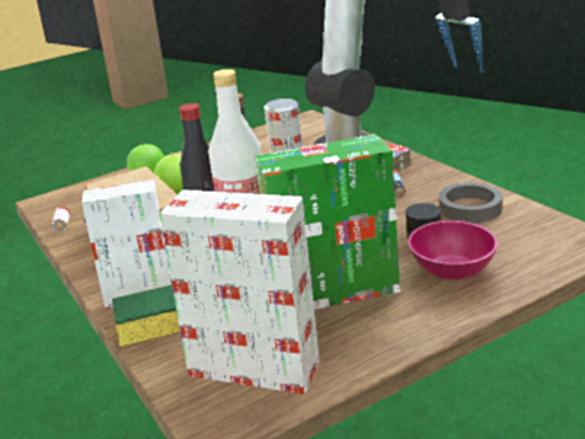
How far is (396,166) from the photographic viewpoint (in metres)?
1.398

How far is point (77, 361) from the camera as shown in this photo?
215.6 centimetres

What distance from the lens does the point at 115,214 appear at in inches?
40.44

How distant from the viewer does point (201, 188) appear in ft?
3.857

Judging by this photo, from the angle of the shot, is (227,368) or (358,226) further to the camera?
(358,226)

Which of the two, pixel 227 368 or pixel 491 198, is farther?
pixel 491 198

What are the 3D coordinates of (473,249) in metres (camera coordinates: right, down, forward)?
(0.260, 0.041, 1.116)

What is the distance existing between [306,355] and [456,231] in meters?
0.356

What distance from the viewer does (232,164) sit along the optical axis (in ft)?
3.502

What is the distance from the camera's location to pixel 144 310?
3.295ft

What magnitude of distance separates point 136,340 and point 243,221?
0.980 feet

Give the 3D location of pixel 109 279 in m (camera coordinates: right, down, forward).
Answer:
(-0.260, 0.086, 1.071)

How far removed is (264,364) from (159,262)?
10.18 inches

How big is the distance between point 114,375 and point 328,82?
1.123m

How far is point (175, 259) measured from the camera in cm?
86.3

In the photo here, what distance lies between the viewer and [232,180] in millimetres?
1080
